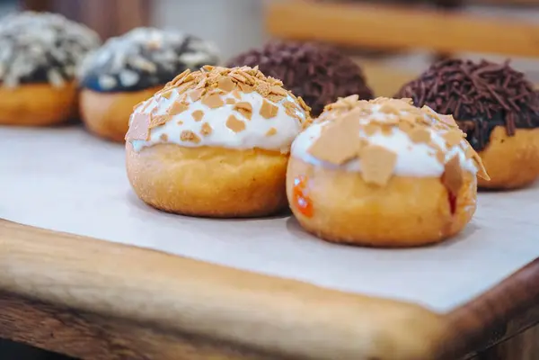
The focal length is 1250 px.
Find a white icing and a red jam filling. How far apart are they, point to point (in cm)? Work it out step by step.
White icing: at (391, 142), depth ≈ 52.7 cm
Red jam filling: at (302, 196), depth ≈ 54.4 cm
Difference across the image ≈ 4.4 cm
Depth difference = 54.4 - 52.7 = 1.7 cm
Distance = √(difference across the image² + depth difference²) = √(4.4² + 1.7²) = 4.7 cm
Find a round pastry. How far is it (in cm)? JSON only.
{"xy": [382, 175], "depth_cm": 52.0}
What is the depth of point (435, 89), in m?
0.634
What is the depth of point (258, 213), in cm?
58.4
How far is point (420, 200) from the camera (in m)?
0.527
